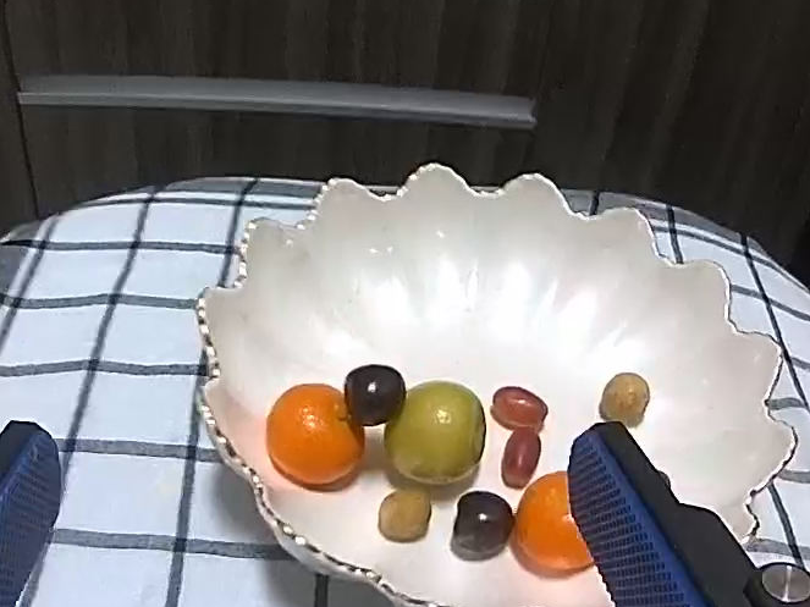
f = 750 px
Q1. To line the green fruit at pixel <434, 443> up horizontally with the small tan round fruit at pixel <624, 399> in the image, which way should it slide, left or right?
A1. Right.

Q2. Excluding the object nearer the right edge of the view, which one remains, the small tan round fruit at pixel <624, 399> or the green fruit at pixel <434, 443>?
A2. The green fruit.

